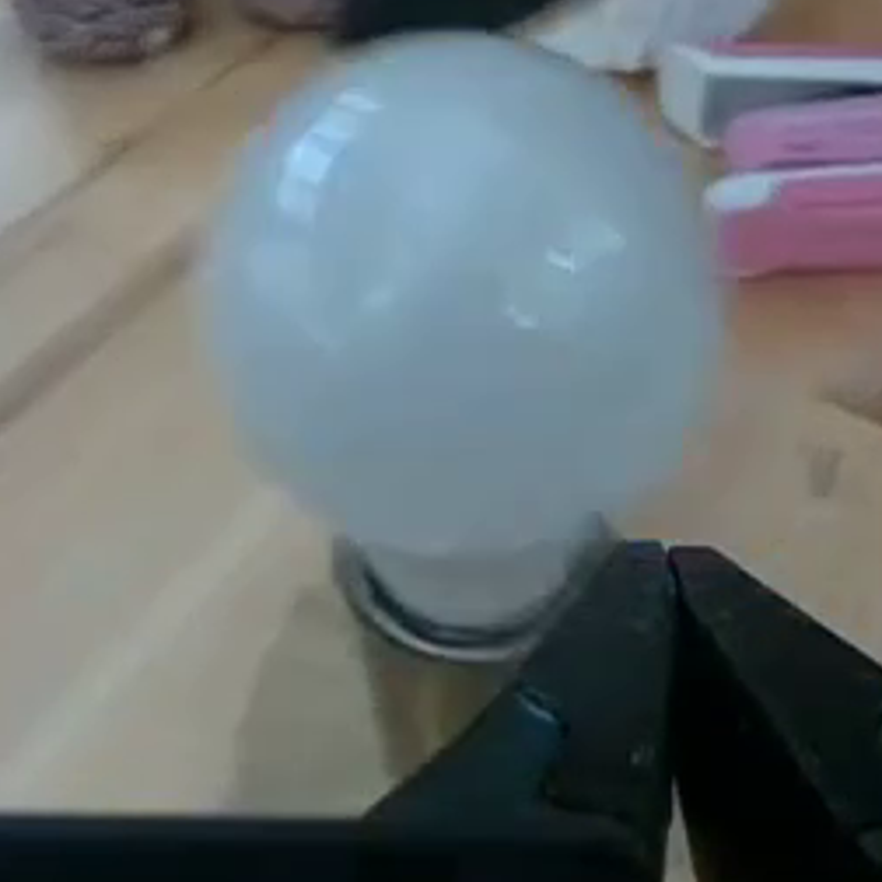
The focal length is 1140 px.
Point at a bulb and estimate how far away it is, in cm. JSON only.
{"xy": [463, 334], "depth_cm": 11.5}
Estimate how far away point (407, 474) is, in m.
0.121
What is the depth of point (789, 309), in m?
0.304
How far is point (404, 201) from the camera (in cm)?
11.6
